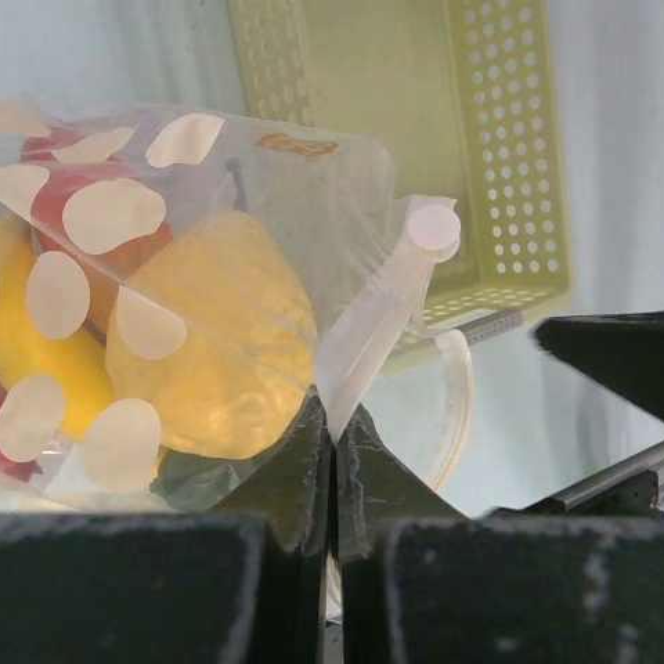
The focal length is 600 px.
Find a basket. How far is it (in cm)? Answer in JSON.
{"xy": [418, 75], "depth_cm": 45.3}
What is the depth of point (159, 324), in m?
0.179
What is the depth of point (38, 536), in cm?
3.3
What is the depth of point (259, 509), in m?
0.079
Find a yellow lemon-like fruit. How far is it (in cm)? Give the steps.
Location: (223, 388)
Edge pixels: (140, 397), (302, 289)
Apparent size = √((302 − 140)² + (397 − 289)²) = 195 px
Physical size ≈ 6.0 cm
Depth = focal length × physical size / apparent size = 600 × 6.0 / 195 = 18.5 cm
